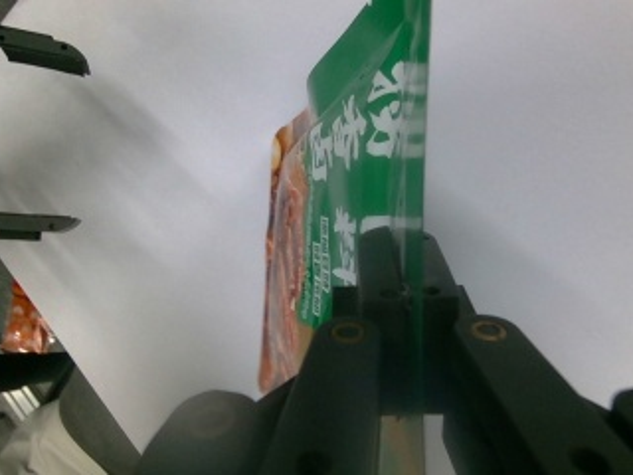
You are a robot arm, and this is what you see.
(1) Is the surface at (x=600, y=301) further back in the scene than the surface at (x=264, y=103)?
Solution: no
(2) Please report the distance between the lens and the surface at (x=505, y=66).
Solution: around 22.7cm
(3) Could you check which is nearer to the camera, the surface at (x=157, y=101) or the surface at (x=564, y=121)?
Solution: the surface at (x=564, y=121)
(4) How far from the camera would you say the surface at (x=163, y=139) is?
Solution: around 30.4cm
(5) Give me the range from the camera to the surface at (x=531, y=155).
Solution: around 22.0cm
(6) Report the point-to-point distance between the surface at (x=163, y=139) and the surface at (x=264, y=103).
Solution: around 7.9cm
(7) Let me check the distance from the surface at (x=157, y=101) to the surface at (x=600, y=301).
Solution: around 30.1cm
